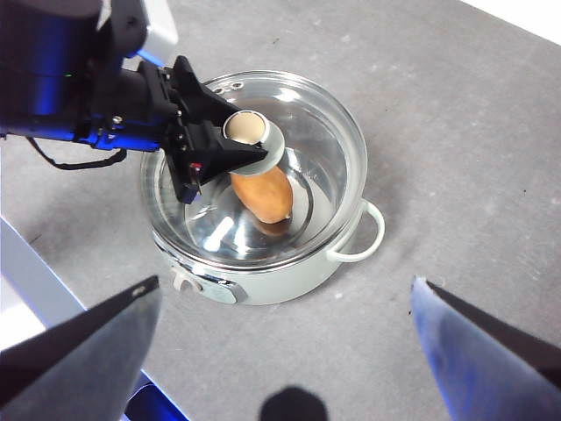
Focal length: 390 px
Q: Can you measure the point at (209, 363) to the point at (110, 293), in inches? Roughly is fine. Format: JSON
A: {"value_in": 6}
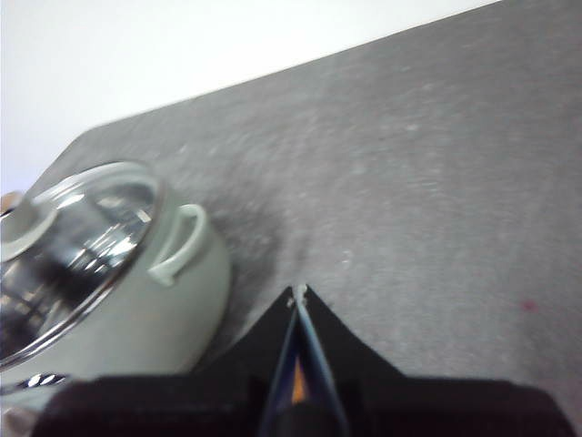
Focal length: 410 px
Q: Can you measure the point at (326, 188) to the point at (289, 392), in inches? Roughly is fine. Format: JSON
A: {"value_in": 16}
